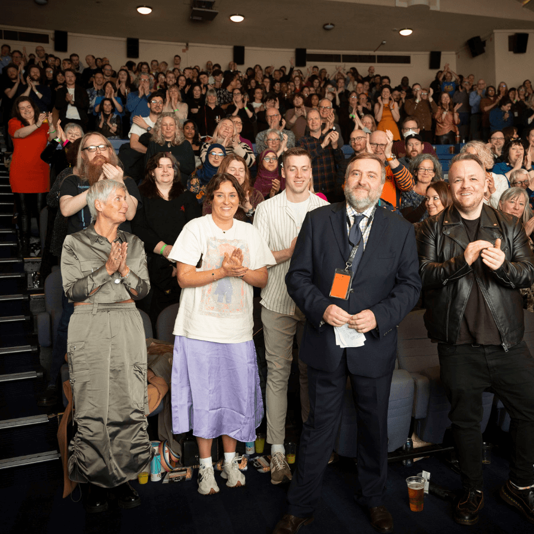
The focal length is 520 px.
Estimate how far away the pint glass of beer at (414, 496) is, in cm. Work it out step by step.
Opposite edges: (414, 476), (417, 511)
Actual span ≈ 16.1 cm
Span in pixels = sqrt((417 - 414)^2 + (511 - 476)^2) = 35 px
Depth = focal length * actual span / span in pixels = 520 * 16.1 / 35 = 239.2 cm
